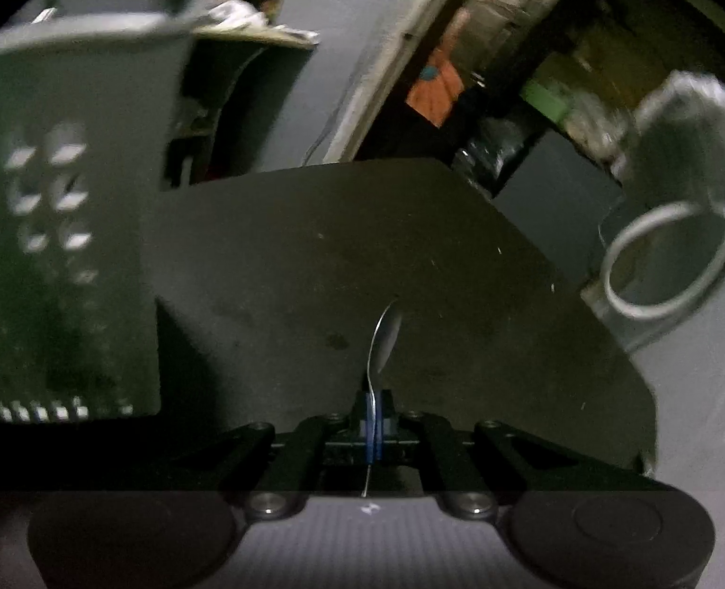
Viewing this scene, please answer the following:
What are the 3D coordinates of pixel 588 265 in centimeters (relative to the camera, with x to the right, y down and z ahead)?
(70.9, -10.3, 94.2)

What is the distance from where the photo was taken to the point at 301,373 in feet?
0.573

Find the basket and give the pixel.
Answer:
[69, 224]

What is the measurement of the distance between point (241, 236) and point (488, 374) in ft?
0.638

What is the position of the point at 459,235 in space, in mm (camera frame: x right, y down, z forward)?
(99, -62, 350)

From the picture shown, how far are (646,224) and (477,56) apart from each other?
129.1 centimetres

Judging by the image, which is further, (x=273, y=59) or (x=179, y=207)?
(x=273, y=59)

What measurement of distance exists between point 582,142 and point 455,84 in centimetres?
76.9

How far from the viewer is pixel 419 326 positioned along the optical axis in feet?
0.772

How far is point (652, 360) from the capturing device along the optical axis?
463mm

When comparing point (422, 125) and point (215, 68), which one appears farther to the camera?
point (422, 125)

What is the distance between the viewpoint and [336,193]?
0.301 meters

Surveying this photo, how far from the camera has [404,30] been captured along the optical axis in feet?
2.311

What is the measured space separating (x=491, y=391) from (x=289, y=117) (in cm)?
106.1

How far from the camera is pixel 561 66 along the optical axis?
140.0cm

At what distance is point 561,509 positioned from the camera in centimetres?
4.7

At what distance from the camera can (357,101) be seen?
33.84 inches

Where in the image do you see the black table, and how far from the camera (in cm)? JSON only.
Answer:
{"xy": [367, 253], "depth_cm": 26.3}

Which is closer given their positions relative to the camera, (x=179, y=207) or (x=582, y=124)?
(x=179, y=207)
